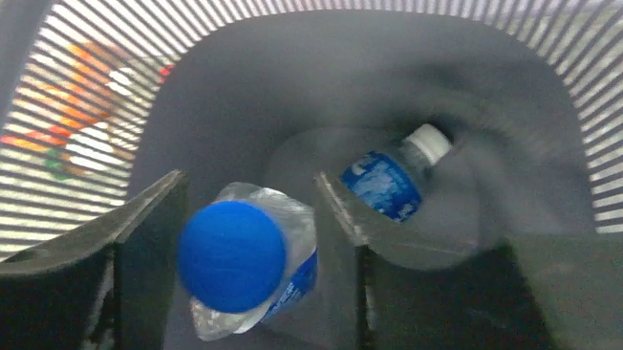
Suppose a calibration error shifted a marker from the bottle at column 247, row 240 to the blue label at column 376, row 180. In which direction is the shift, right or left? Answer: right
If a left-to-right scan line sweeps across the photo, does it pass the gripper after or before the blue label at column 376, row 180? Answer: before
